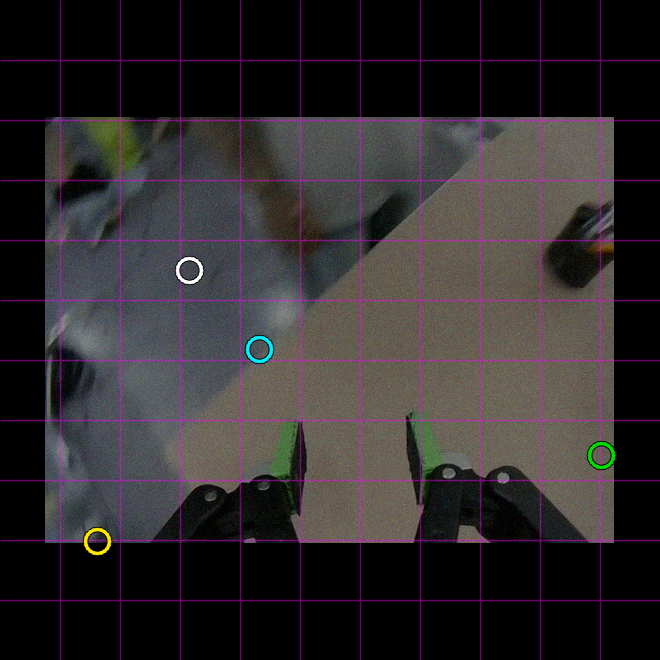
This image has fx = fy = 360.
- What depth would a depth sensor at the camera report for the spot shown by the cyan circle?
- 136 cm.
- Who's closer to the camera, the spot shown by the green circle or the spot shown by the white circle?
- I'd say the spot shown by the green circle.
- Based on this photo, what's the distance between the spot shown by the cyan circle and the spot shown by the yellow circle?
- I get 115 cm.
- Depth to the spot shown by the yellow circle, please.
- About 112 cm from the camera.
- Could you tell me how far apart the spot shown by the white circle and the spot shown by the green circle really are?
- 158 cm or so.
